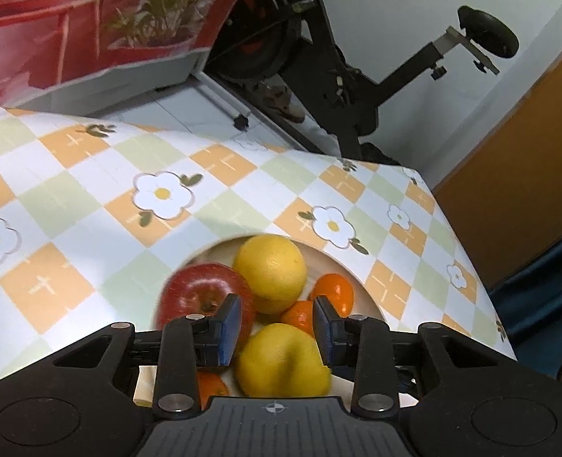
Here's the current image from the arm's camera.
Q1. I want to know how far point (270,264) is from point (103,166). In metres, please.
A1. About 0.181 metres

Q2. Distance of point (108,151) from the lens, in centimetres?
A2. About 29.0 centimetres

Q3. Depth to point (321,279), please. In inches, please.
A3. About 10.8 inches

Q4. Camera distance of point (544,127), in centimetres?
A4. About 54.4 centimetres

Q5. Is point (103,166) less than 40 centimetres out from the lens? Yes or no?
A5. Yes

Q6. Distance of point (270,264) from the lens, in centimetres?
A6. About 22.7 centimetres

